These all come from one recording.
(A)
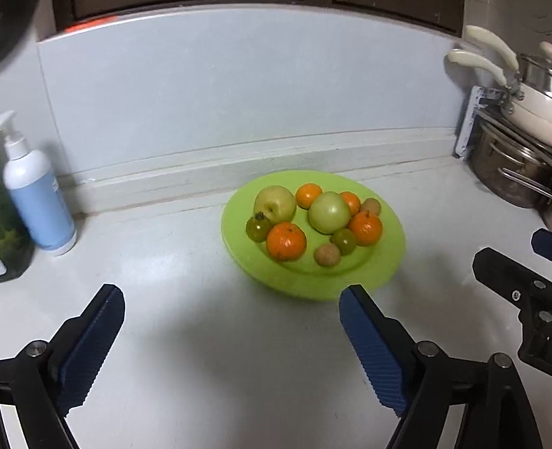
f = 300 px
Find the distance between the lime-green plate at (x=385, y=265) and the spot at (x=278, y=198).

About 14 cm apart.

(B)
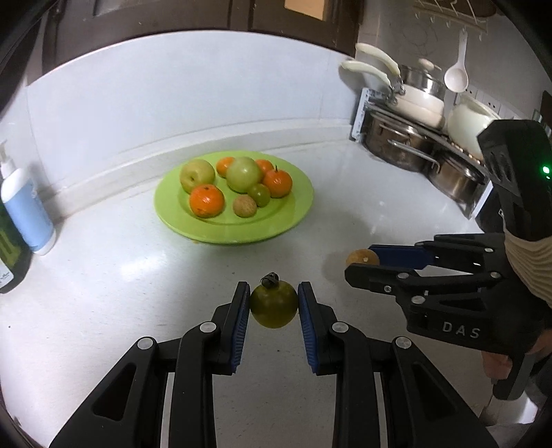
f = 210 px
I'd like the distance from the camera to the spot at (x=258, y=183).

About 27 cm.

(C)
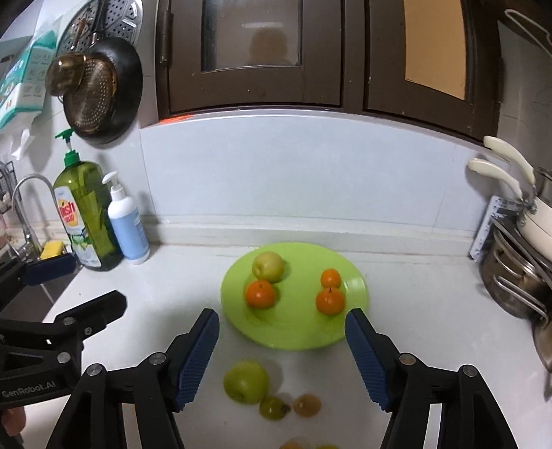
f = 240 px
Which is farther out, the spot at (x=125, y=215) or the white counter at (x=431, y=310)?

The spot at (x=125, y=215), it's more distant.

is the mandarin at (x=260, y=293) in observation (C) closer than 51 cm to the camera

Yes.

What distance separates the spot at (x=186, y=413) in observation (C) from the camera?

19 cm.

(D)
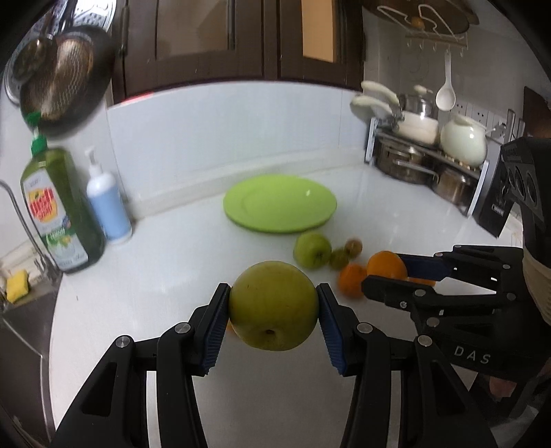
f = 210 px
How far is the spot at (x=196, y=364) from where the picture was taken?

Maybe 6 cm.

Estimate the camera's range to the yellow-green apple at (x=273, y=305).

Somewhere near 9 cm.

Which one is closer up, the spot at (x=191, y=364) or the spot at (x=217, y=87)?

The spot at (x=191, y=364), by the look of it.

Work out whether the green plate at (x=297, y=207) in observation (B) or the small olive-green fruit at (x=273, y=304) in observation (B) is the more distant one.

The green plate, by depth.

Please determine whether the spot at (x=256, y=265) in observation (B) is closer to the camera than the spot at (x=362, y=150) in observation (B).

Yes.

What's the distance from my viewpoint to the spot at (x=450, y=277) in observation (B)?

9 cm, roughly.

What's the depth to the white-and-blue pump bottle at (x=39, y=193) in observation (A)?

Approximately 24 cm.

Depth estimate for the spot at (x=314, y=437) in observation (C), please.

Depth: 17 cm.

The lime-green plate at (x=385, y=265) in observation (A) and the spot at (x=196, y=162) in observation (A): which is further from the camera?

The spot at (x=196, y=162) in observation (A) is more distant.

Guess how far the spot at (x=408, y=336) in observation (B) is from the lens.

About 16 cm.

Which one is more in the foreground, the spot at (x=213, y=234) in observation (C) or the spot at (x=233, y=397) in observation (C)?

It looks like the spot at (x=233, y=397) in observation (C) is nearer.

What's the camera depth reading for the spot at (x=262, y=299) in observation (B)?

11 cm.

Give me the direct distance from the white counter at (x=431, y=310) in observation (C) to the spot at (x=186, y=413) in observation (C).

They're about 39 cm apart.

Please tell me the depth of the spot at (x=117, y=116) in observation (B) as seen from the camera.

Roughly 22 cm from the viewpoint.

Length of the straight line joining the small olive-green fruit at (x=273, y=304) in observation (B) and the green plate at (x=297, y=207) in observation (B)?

~17 cm

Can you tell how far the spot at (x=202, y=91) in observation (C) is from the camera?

That's 39 cm.

